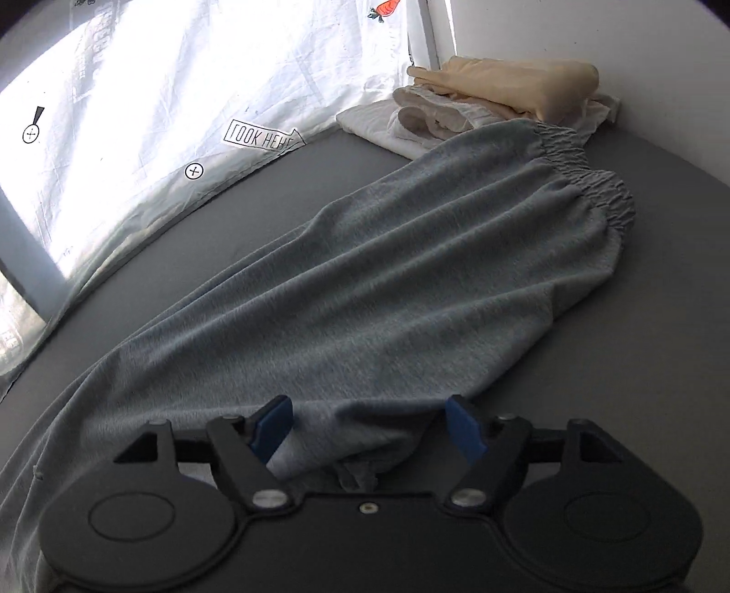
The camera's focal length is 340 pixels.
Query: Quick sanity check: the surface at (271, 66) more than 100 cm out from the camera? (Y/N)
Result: N
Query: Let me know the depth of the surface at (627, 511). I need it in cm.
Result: 4.2 cm
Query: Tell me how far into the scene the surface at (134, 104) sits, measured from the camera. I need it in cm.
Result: 31.2 cm
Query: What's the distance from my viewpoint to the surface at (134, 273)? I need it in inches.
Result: 14.9 in
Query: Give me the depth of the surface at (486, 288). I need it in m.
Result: 0.208 m
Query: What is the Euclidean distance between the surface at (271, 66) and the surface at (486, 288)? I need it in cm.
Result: 49.0 cm
